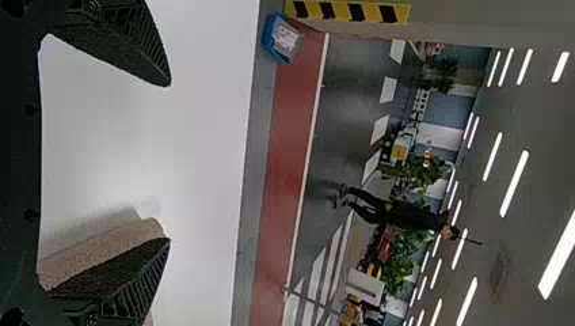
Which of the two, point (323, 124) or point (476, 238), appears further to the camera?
point (476, 238)

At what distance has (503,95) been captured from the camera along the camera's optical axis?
788.8 cm

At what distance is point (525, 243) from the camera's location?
4158 mm

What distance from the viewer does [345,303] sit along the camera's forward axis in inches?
311.30

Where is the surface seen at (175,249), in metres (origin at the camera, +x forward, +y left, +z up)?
(0.395, 0.151, -0.118)

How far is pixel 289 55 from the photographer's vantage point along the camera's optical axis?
1936 millimetres

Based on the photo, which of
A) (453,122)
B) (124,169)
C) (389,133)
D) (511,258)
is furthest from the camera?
(453,122)

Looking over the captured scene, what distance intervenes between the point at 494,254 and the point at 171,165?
6.504m

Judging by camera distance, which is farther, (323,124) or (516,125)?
(516,125)

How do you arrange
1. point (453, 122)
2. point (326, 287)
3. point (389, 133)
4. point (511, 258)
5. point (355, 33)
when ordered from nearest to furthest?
1. point (355, 33)
2. point (511, 258)
3. point (326, 287)
4. point (389, 133)
5. point (453, 122)

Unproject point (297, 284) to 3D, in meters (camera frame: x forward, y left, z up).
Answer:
(4.001, -0.137, -1.675)

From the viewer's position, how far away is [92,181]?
276 millimetres

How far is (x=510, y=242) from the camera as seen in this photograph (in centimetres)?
472.0

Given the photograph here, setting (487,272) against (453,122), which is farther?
(453,122)

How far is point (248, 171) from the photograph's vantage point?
209.3 centimetres

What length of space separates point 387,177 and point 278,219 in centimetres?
672.2

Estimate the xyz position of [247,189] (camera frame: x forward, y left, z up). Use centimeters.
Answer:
(214.2, 29.2, -20.1)

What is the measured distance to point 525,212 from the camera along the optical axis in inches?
175.62

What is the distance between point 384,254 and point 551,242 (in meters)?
7.197

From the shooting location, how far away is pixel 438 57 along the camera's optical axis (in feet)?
42.557

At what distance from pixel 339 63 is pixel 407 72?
7.064m

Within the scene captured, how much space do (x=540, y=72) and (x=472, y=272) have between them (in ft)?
13.867

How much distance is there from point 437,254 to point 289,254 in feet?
30.418
